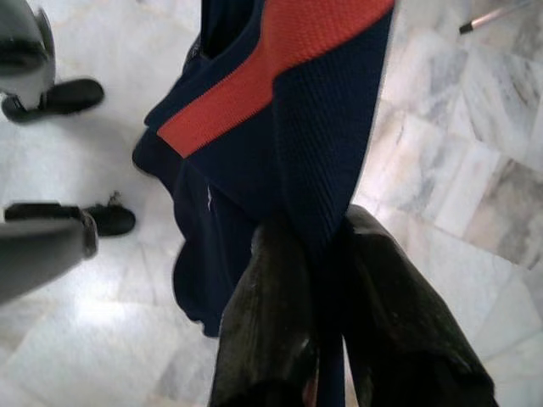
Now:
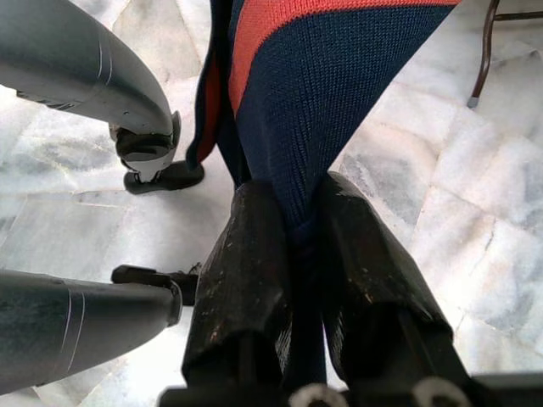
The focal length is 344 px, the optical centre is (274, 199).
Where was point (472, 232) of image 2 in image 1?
[385, 129]
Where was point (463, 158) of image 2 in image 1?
hidden
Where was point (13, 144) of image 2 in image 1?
out of view
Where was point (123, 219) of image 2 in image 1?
[15, 155]
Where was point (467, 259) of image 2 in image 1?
[381, 154]
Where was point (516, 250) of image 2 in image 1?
[422, 141]
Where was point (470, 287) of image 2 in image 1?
[384, 180]
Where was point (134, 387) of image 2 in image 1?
[73, 324]
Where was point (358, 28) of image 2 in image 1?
on the gripper
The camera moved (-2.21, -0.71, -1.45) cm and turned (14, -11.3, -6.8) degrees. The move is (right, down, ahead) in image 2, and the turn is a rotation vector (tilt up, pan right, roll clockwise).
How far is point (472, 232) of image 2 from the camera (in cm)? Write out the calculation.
In image 1: (385, 129)
Lens distortion: small
Without the rotation = (385, 129) rotated by (-14, 11.3, 6.8) degrees = (467, 230)
Parallax in x = 467 - 472 = -5 px, too small to triangulate
Depth ~ 85.6 cm
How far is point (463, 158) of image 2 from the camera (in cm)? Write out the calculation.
In image 1: hidden, so can't triangulate
Depth ~ 90.5 cm
